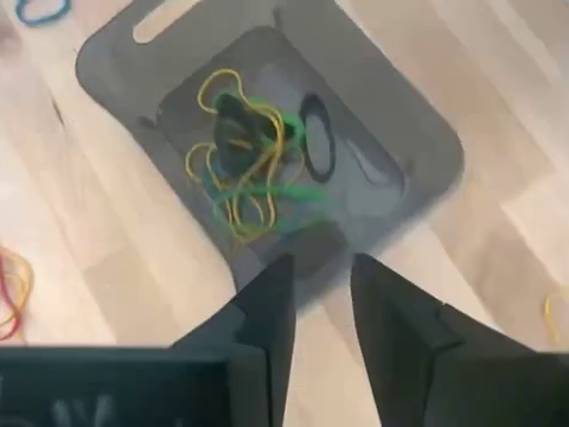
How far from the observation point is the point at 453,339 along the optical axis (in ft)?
0.200

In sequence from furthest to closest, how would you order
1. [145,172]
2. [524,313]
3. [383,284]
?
[145,172], [524,313], [383,284]

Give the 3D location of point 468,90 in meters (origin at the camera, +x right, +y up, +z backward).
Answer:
(0.132, 0.088, -0.273)

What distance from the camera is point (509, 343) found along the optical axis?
0.062 meters

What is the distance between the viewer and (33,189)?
300 millimetres

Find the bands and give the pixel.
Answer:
(253, 160)

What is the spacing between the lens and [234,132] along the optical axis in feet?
0.923

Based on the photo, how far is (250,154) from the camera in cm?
27.7

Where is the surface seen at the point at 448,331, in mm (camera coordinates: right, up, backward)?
(27, -20, -64)

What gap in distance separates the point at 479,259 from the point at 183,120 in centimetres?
23.4

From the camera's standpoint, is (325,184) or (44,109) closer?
(325,184)

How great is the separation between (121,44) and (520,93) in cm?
26.8

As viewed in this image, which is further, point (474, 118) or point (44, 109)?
point (44, 109)

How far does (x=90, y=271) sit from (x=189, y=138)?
124mm

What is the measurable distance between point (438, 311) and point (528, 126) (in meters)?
0.254

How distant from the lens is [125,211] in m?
0.291

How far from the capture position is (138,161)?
0.963ft

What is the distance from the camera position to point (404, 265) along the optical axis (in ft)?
0.871
